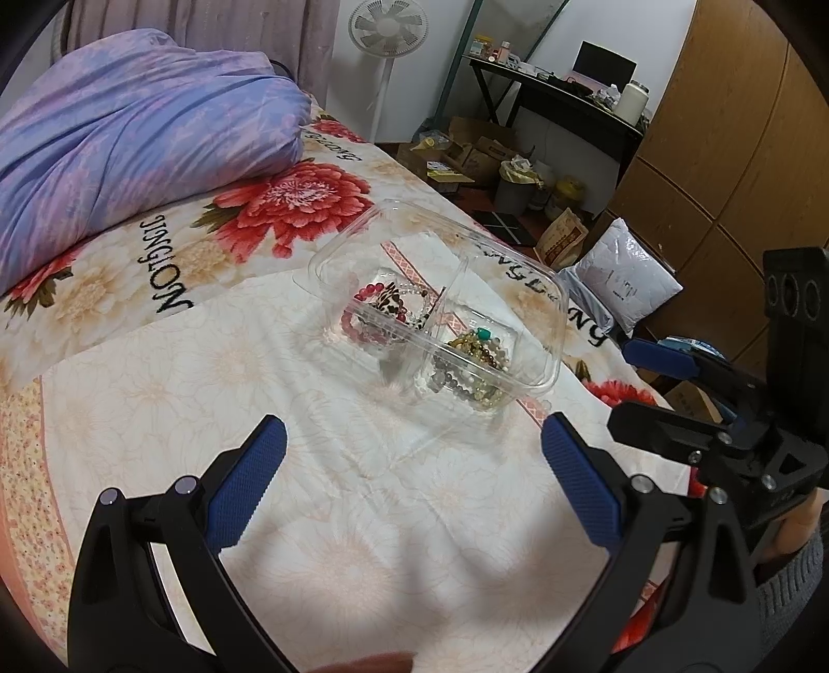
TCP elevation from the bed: 0.12 metres
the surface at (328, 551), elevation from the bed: 0.00 metres
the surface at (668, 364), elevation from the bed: 0.14 metres
